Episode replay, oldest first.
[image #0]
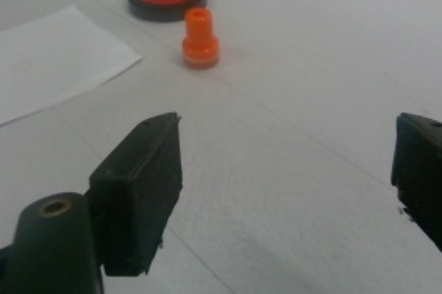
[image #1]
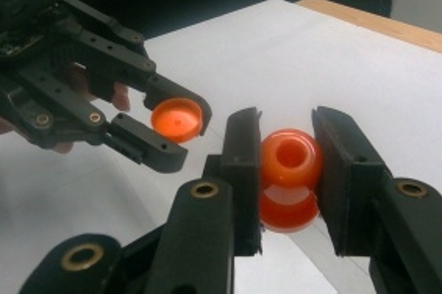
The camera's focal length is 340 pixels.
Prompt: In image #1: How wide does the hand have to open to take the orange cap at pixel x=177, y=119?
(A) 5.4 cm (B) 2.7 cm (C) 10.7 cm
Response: (B)

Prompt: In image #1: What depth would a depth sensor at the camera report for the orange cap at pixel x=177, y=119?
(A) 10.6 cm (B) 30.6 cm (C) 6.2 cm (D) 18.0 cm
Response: (D)

